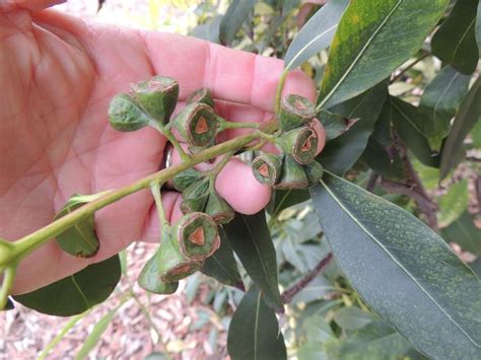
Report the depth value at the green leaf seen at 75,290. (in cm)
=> about 33.7 centimetres
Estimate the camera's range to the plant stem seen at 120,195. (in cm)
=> about 25.0 centimetres
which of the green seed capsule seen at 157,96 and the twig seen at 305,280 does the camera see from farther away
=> the twig
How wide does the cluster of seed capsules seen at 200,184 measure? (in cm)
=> about 7.1 centimetres
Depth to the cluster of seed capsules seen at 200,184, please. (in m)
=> about 0.288 metres
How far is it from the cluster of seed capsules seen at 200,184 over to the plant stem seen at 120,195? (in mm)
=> about 44 millimetres
